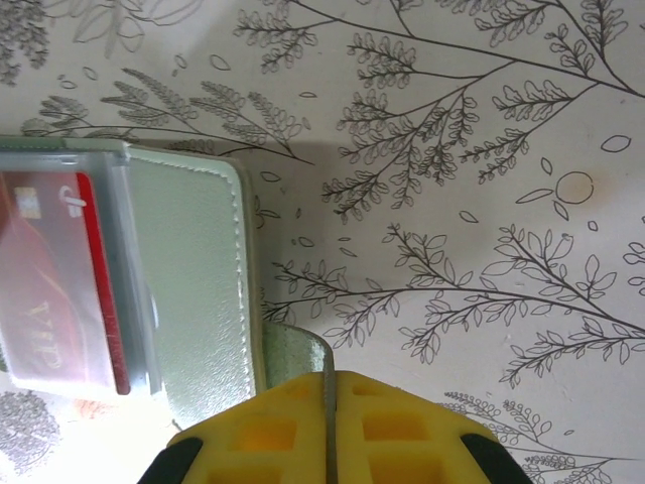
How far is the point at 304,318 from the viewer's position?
13.6 cm

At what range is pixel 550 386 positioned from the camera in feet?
0.400

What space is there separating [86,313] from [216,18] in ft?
0.352

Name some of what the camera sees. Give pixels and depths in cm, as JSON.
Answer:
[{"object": "red card", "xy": [50, 292], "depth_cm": 13.8}]

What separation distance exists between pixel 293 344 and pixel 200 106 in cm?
8.4

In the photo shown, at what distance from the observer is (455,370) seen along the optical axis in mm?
128

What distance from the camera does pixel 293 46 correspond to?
112 mm

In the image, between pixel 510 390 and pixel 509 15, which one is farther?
pixel 510 390

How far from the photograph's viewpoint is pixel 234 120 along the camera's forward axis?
122 millimetres

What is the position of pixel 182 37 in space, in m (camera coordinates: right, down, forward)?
(-0.043, -0.062, 0.119)

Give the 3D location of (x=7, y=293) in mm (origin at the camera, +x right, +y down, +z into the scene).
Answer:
(-116, 19, 142)

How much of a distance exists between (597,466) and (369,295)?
9.2cm

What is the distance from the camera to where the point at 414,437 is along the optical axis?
0.226ft

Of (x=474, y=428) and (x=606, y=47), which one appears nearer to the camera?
(x=474, y=428)

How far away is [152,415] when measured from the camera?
0.169m

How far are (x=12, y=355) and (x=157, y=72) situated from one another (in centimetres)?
12.5

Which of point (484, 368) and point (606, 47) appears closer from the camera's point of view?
point (606, 47)

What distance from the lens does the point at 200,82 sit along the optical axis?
0.121 m
